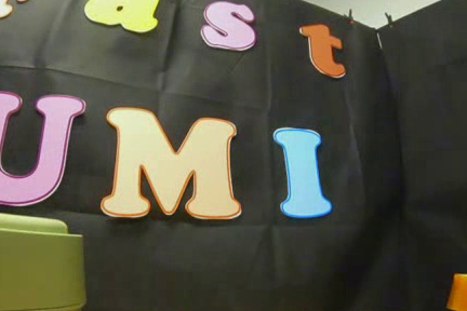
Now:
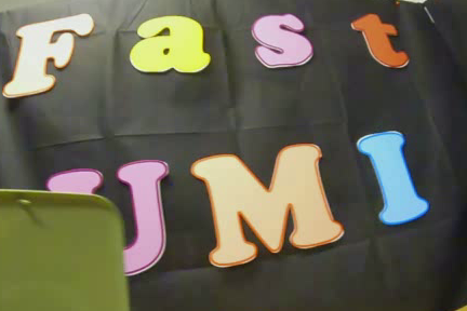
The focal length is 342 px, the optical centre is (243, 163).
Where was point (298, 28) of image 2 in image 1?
[248, 19]
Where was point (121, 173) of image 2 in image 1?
[40, 103]
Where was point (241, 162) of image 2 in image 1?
[157, 120]
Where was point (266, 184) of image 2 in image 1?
[175, 146]
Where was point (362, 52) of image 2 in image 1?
[302, 54]
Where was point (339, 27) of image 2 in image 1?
[288, 28]
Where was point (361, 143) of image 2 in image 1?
[278, 133]
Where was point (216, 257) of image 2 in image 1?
[108, 205]
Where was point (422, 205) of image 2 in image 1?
[325, 206]
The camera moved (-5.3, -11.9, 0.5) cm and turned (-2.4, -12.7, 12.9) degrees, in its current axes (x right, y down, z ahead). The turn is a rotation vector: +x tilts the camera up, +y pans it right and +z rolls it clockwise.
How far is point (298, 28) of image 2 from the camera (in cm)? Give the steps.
Match in image 1: (248, 19)
Lens distortion: too large to triangulate
Estimated depth ≈ 104.0 cm
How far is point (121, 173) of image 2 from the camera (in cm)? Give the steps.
Match in image 1: (40, 103)
Lens distortion: too large to triangulate
Estimated depth ≈ 77.6 cm
